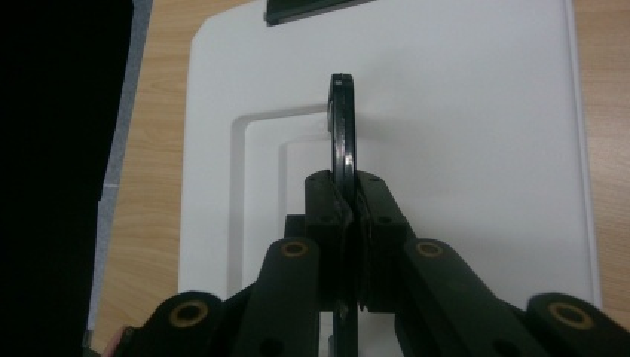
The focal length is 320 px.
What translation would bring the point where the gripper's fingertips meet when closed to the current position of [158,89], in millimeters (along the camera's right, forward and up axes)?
(-211, 303, 120)

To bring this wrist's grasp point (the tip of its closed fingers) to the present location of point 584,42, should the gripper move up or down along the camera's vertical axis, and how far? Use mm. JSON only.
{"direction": "up", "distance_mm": 109}

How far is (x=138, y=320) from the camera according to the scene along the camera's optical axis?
0.39 meters

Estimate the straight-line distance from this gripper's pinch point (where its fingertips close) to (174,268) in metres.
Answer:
0.33

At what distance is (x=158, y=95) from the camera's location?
1.358 ft

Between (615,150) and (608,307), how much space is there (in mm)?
109

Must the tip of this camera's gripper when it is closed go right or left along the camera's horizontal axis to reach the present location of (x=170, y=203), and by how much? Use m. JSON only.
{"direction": "left", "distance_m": 0.182}

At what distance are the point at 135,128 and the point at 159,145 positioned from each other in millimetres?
51

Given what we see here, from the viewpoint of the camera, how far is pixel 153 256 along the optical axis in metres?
0.39

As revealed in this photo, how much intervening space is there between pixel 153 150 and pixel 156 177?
0.116 ft

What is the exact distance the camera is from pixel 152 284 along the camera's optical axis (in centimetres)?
38.4

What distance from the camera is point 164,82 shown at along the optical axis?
0.41 meters

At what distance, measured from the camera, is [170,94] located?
1.334 feet

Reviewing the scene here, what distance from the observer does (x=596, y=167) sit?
0.759 ft

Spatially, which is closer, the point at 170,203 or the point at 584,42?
the point at 584,42

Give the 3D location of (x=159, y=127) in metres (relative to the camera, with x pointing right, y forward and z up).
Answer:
(-0.196, 0.407, 0.064)

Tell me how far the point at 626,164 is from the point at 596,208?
36 millimetres

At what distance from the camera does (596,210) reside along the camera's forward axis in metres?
0.23

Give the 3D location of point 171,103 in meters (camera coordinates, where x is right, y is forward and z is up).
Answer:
(-0.179, 0.403, 0.094)

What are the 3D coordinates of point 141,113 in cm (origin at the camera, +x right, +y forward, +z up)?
(-22.7, 42.3, 8.5)

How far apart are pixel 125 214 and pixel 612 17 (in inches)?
20.56

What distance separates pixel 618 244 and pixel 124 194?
0.50 metres

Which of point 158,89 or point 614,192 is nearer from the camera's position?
point 614,192

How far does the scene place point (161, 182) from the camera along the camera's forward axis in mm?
395
